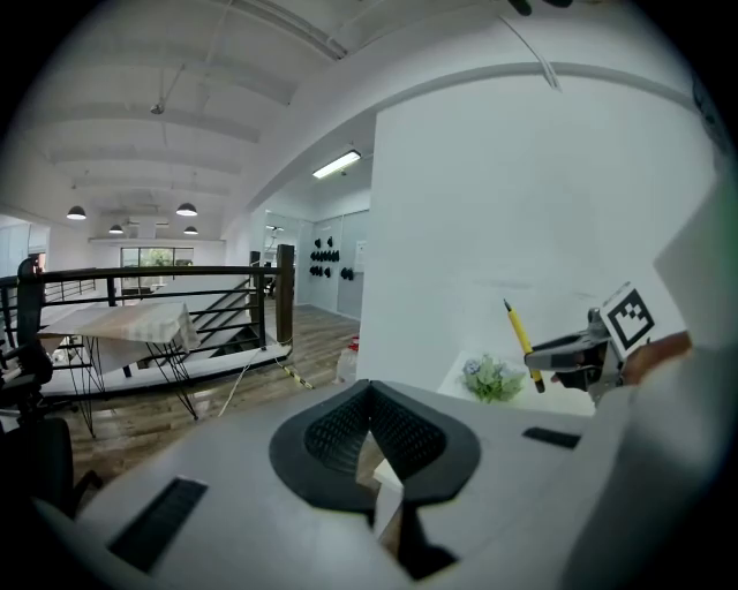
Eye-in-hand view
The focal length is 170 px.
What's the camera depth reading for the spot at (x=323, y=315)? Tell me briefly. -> Roughly 401cm.
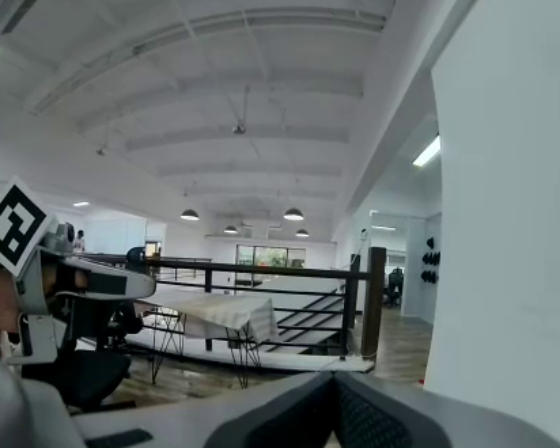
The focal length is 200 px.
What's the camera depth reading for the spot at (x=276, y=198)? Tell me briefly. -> Roughly 597cm.
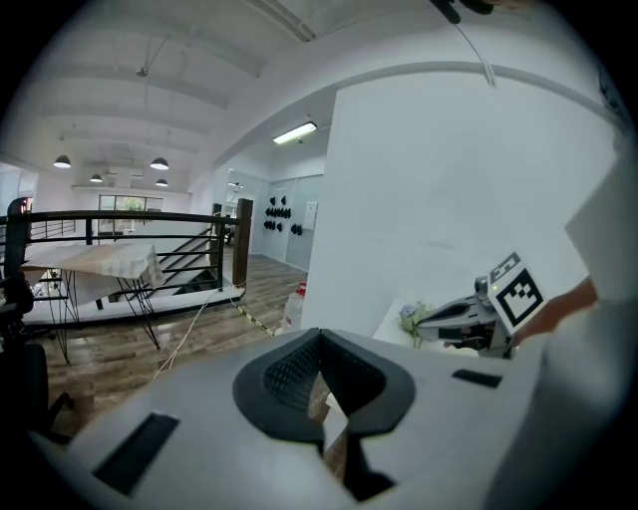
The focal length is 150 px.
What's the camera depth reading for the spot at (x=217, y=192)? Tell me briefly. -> Roughly 348cm.
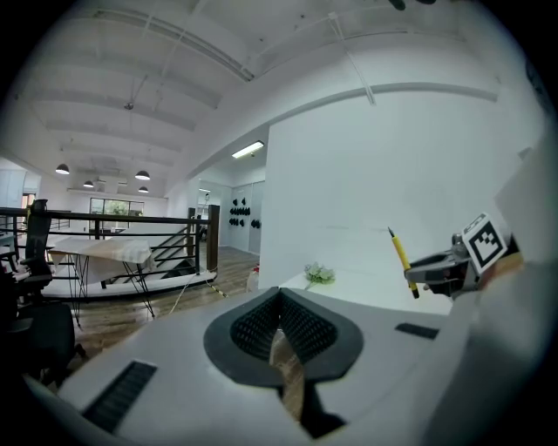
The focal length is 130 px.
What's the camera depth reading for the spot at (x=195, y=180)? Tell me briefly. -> Roughly 398cm.
